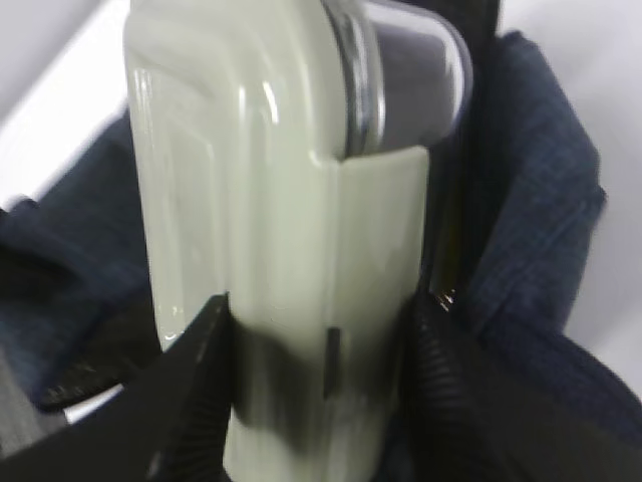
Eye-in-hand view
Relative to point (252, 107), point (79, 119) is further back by 15.9 in.
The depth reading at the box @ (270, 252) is 3.7 in.
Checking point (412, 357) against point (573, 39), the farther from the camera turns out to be point (573, 39).
